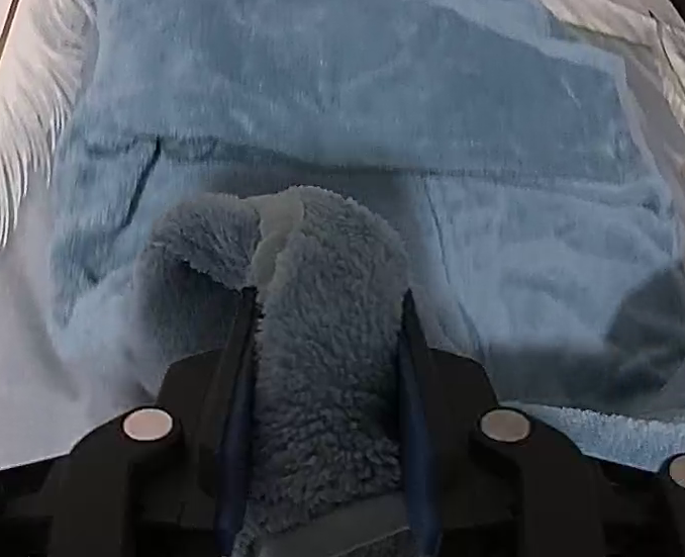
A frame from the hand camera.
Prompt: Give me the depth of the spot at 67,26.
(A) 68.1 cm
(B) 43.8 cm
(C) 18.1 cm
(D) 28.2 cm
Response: (D) 28.2 cm

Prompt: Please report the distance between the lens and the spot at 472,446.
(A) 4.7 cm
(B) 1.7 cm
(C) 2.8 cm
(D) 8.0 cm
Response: (D) 8.0 cm

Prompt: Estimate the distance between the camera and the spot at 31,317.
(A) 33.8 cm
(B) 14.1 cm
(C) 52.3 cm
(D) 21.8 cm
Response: (D) 21.8 cm

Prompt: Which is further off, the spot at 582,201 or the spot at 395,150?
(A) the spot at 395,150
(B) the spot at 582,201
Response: (B) the spot at 582,201

